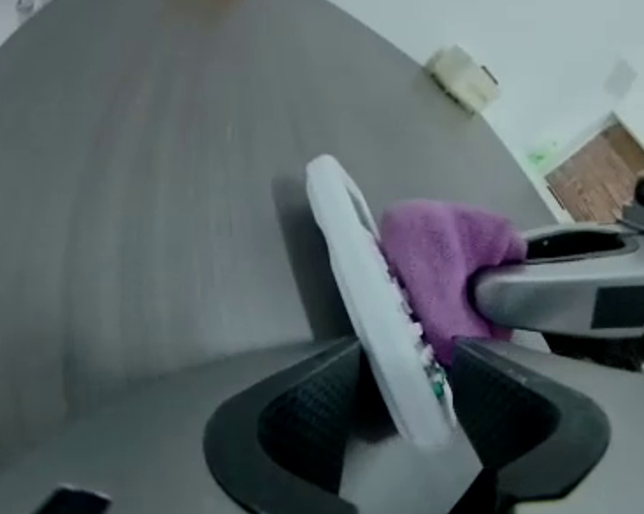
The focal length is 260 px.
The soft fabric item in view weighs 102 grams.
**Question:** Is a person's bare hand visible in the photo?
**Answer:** No, only grippers.

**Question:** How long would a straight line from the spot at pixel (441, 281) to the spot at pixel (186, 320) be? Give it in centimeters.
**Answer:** around 9.8 centimeters

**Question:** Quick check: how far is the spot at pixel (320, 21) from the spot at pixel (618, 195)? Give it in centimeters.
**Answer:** around 198.5 centimeters

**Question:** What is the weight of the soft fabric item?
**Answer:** The fabric item weighs 102 grams.

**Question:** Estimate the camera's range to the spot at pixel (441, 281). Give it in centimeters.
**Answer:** around 10.5 centimeters

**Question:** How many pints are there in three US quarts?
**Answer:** There are six pints in three US quarts.

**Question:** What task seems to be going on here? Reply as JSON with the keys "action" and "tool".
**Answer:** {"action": "wiping a held object", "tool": "cloth"}

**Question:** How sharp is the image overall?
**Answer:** The image is rather soft and slightly blurry, with little fine detail.

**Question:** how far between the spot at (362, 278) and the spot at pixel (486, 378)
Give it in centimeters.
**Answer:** around 5.4 centimeters

